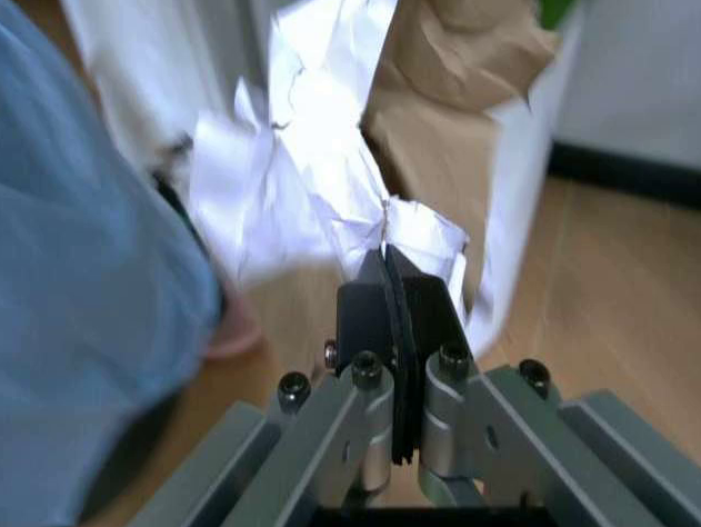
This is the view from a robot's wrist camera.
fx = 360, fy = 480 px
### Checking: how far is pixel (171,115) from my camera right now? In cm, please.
57.4 cm

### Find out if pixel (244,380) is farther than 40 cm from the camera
Yep

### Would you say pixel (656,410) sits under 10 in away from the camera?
Nope

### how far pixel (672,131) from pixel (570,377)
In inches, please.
16.5 in

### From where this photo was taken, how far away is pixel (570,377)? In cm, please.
50.0 cm

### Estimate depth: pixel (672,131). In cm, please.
63.7 cm

